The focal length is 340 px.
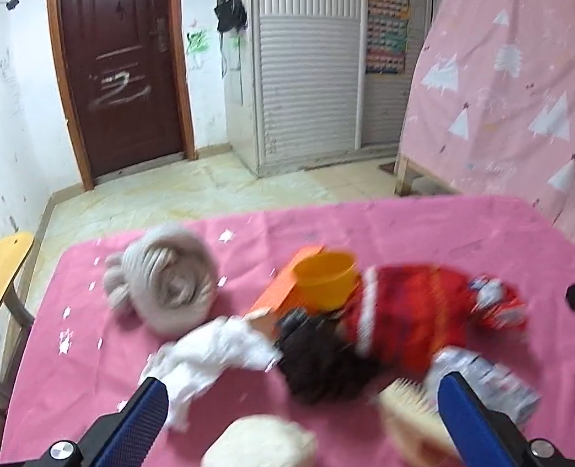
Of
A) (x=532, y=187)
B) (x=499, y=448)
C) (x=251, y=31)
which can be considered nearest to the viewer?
(x=499, y=448)

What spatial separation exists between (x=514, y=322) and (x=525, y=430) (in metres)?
0.075

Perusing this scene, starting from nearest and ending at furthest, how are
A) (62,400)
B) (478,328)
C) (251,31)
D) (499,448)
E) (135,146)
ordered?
(499,448)
(62,400)
(478,328)
(251,31)
(135,146)

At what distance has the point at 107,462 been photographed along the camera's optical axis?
0.059m

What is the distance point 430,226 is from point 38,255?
2.082m

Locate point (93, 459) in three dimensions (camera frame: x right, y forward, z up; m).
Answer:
(-0.048, 0.057, -0.051)

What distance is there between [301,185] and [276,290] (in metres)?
1.882

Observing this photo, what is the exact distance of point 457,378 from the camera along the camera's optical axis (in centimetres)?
9.1

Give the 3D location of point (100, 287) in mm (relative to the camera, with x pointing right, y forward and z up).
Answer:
(-165, 262, -42)

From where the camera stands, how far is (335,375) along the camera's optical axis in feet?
0.540

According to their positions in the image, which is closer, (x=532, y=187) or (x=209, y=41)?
(x=532, y=187)

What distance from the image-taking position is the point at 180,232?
0.733 ft

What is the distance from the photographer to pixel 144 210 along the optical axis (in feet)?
6.306

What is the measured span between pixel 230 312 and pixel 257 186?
188.8cm

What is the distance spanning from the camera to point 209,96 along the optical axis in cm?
234.0

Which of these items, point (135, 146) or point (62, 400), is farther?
point (135, 146)

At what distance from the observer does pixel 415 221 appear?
33.7 centimetres

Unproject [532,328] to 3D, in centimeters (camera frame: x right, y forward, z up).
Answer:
(19.8, 21.3, -6.9)

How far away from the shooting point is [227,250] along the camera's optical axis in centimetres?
29.8

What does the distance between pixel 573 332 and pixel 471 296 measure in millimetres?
133

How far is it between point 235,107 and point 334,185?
2.833 ft

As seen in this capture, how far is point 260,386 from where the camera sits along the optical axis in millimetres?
187

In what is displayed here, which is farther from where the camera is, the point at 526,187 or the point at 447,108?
the point at 447,108
